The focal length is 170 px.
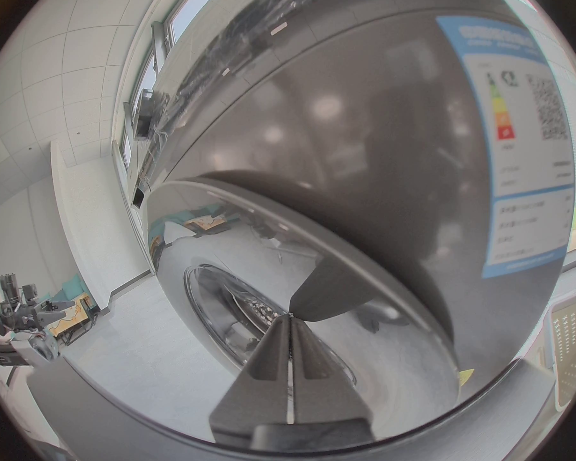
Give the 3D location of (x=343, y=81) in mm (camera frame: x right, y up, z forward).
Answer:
(19, 51, 43)

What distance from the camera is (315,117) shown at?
0.05 metres

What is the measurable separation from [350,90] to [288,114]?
25mm

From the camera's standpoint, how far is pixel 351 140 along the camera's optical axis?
0.05 metres

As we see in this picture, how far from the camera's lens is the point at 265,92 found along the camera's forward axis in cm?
5.8

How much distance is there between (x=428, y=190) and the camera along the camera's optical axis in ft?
0.14

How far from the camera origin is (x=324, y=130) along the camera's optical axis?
0.05 metres

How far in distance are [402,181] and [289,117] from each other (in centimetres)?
4.7

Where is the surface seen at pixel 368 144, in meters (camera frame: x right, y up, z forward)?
(0.027, 0.029, 0.048)

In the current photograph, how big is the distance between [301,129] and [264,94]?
0.03 meters

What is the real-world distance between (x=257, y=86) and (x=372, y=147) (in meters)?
0.06

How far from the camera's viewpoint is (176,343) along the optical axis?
0.29m

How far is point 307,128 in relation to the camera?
0.179 ft

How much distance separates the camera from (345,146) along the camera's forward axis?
0.05 meters

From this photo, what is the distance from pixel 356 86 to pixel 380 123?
0.61 inches

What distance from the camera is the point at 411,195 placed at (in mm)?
48

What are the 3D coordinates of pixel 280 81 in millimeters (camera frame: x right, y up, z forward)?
(-3, 61, 53)
